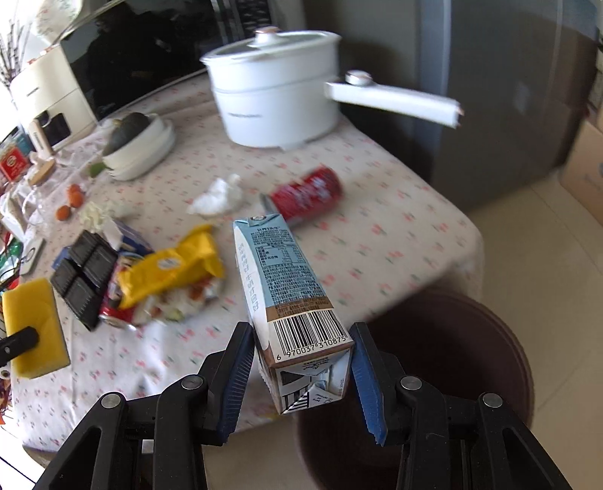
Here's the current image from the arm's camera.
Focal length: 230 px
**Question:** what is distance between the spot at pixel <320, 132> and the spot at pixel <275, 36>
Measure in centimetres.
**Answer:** 20.2 cm

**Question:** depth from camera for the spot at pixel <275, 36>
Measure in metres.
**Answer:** 0.348 m

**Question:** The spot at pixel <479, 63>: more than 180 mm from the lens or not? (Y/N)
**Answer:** Y

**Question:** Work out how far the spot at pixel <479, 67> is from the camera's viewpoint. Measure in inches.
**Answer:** 12.7 in

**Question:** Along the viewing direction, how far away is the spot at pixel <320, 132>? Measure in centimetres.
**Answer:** 43.9 cm

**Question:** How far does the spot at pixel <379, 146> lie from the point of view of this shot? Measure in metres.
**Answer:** 0.406 m

